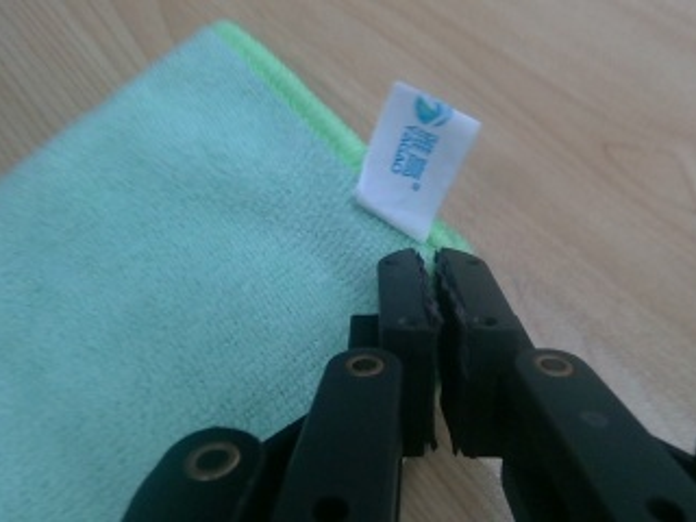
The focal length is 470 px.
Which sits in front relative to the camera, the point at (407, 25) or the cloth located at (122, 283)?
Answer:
the cloth located at (122, 283)
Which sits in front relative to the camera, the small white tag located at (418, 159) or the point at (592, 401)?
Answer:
the point at (592, 401)
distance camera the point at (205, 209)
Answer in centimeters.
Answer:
approx. 11.7 cm
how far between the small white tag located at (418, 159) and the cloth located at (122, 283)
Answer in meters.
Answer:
approx. 0.070 m
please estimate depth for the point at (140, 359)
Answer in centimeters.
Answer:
approx. 10.2 cm
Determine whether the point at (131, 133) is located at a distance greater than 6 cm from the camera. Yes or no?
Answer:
yes
